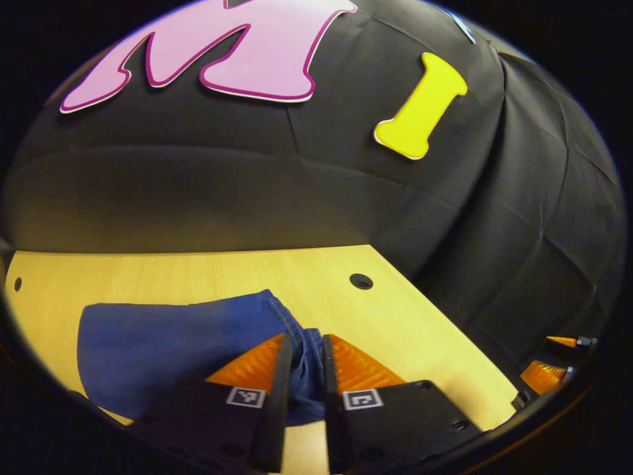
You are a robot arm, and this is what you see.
Okay, how far behind the spot at pixel [349, 373] does the spot at pixel [302, 261] sit? Tell me briefly.

by 35.0 cm

How far away does the spot at pixel [135, 263] sit from the point where this was shot? Answer in a sentence.

That's 27.2 cm.

I'm wondering how far the spot at pixel [367, 362] is from the spot at pixel [349, 373]. Tell me briefly.

Around 1.4 cm, point to point.

Looking at this photo, what's the depth of the spot at pixel [149, 156]? Tell me briefly.

Around 17.9 cm.

